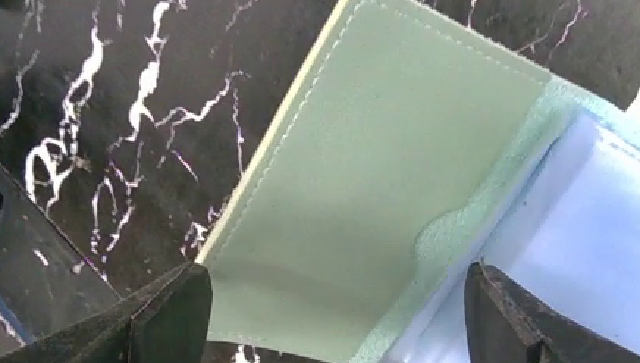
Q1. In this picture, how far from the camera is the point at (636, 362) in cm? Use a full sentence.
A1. The scene depth at the point at (636, 362) is 8.4 centimetres.

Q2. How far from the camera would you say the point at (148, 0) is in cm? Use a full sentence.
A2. The distance between the lens and the point at (148, 0) is 25.7 centimetres.

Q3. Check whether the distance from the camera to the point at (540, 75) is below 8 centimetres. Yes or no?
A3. No

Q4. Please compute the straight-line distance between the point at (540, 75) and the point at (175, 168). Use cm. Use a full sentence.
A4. As the crow flies, the point at (540, 75) to the point at (175, 168) is 15.5 centimetres.

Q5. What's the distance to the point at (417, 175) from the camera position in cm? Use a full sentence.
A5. The distance from the camera to the point at (417, 175) is 15.3 centimetres.

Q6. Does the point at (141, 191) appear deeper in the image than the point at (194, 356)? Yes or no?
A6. Yes

